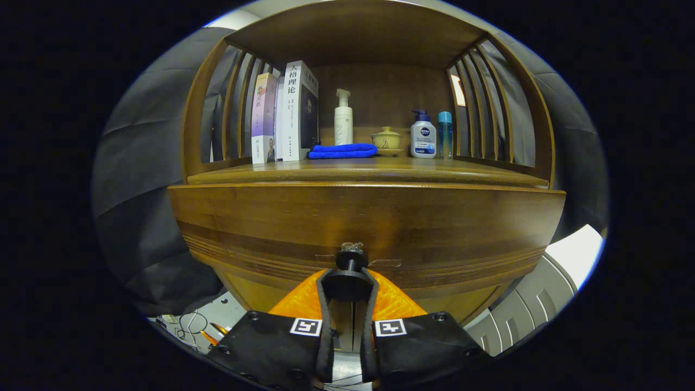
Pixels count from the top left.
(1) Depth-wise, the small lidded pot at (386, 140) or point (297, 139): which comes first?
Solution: Point (297, 139).
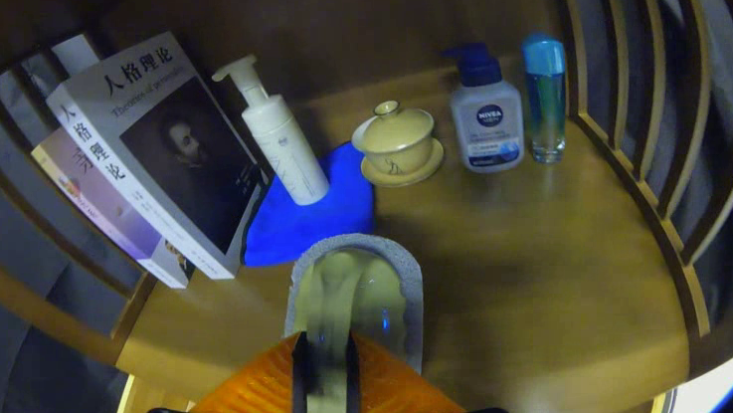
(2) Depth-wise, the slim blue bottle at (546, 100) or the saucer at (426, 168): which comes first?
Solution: The slim blue bottle.
